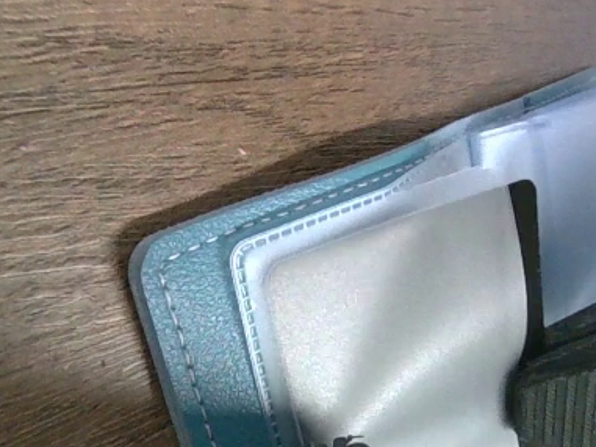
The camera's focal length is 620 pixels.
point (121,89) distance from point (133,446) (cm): 4.6
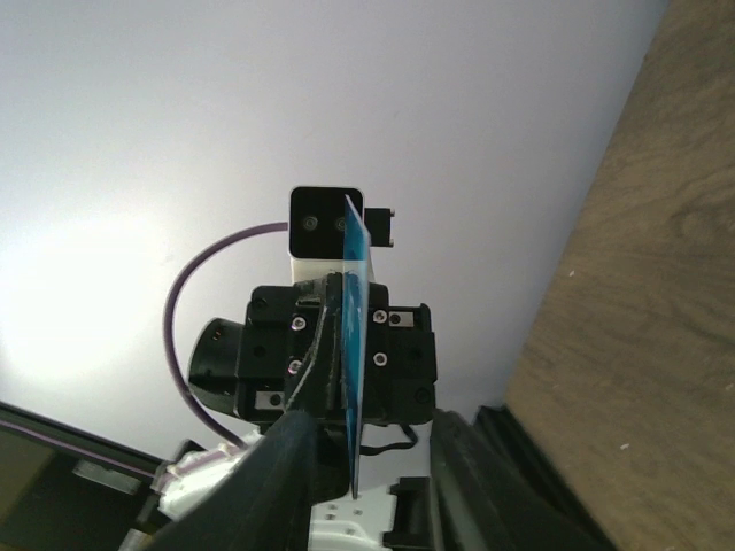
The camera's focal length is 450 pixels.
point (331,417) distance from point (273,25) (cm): 65.5
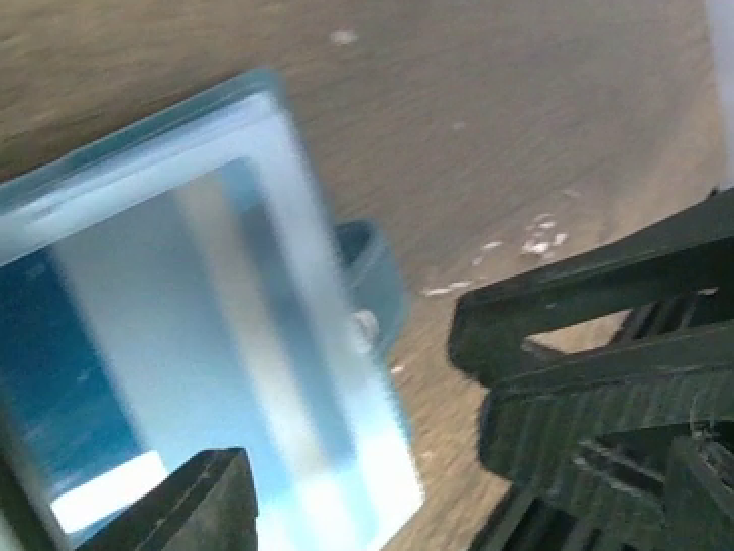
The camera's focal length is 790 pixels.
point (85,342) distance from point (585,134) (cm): 27.0
